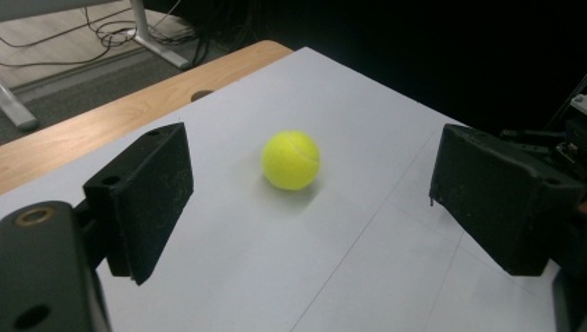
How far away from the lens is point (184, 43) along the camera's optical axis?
192.8cm

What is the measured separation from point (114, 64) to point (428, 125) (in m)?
1.776

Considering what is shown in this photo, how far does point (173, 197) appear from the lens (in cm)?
8.9

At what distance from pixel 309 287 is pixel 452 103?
924 millimetres

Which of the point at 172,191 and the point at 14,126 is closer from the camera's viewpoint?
the point at 172,191

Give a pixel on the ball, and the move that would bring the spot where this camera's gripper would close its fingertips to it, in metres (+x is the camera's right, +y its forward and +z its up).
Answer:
(291, 162), offset (-0.007, 0.205, -0.001)

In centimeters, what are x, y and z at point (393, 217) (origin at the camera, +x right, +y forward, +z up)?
(11.8, 35.1, -6.1)

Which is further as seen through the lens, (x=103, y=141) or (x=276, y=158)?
(x=103, y=141)

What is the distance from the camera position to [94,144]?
0.389 m

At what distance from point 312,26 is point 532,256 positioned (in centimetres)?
146.4

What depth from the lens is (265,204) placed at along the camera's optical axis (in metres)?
0.336

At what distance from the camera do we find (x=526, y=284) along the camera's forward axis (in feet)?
1.035

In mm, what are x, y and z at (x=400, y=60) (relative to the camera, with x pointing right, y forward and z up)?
(387, 1078, 381)

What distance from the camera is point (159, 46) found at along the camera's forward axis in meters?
1.798

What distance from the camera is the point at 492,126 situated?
92.2 cm

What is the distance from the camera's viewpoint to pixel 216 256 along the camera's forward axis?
286 mm

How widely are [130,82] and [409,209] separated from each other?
1653 millimetres

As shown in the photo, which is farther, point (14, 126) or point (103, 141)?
point (14, 126)
